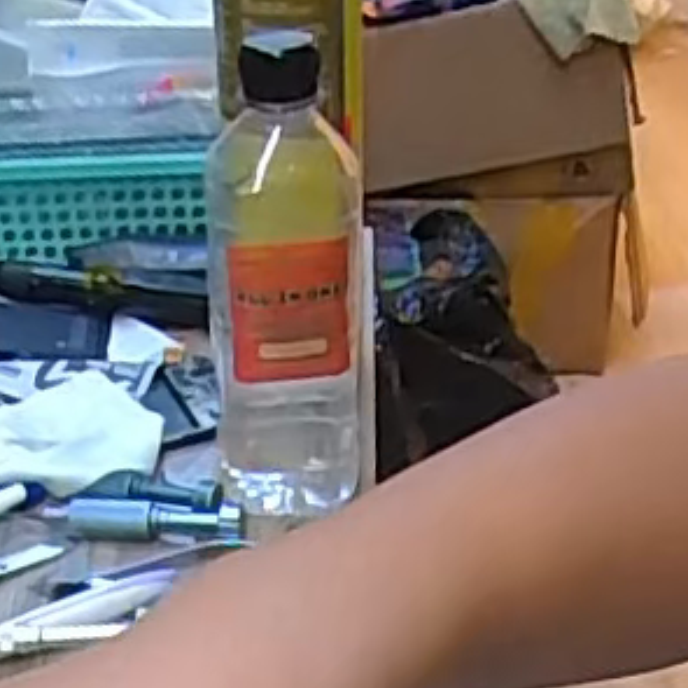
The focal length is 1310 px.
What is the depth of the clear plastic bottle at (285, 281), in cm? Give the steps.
Edge pixels: (279, 29), (294, 526)
Actual size ≈ 19.7 cm
Size in pixels = sqrt((294 - 279)^2 + (526 - 29)^2) = 497 px
Distance from the camera = focal length * actual size / size in pixels = 1310 * 19.7 / 497 = 51.9 cm
